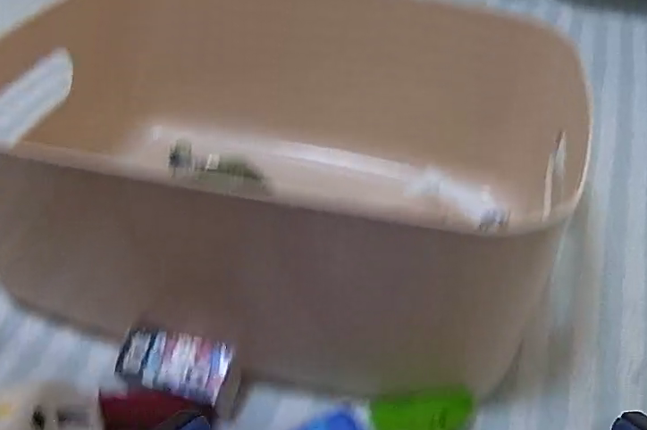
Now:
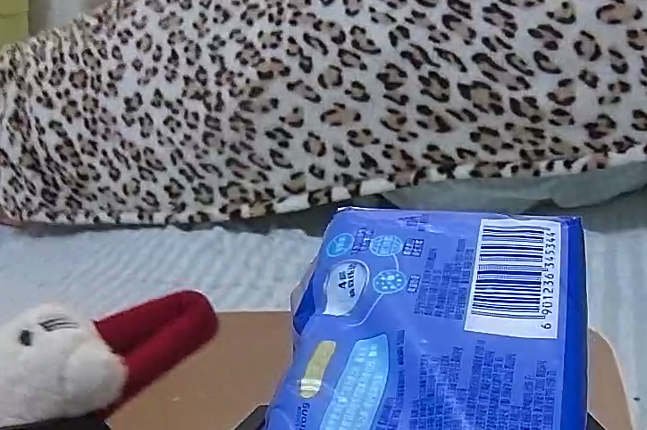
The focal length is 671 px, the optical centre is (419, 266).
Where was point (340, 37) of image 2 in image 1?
out of view
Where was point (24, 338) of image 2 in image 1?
moved
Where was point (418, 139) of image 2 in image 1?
out of view
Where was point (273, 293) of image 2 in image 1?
hidden
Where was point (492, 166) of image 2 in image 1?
out of view
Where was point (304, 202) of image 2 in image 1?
out of view
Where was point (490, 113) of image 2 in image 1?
out of view
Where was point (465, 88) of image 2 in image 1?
out of view
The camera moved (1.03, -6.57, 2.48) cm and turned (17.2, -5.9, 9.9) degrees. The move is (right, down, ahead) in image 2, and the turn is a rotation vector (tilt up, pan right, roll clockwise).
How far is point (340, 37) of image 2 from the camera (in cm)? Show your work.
Same point in image 1: out of view, so can't triangulate
Depth by eye ≈ 64.0 cm
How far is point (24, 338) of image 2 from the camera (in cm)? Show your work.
Same point in image 1: it moved, so can't triangulate
Depth by eye ≈ 20.1 cm
